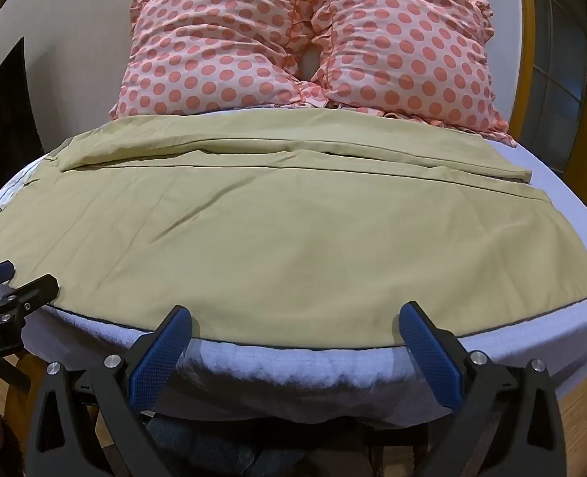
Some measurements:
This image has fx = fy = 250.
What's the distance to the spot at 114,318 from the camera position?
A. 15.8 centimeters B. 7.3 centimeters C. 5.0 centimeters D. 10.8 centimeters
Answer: D
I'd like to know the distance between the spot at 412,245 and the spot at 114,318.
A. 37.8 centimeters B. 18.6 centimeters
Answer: B
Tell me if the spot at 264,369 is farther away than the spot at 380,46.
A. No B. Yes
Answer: A
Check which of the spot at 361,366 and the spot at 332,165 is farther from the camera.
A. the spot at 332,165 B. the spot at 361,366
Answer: A
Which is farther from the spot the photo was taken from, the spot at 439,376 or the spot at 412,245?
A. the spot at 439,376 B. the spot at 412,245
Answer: B
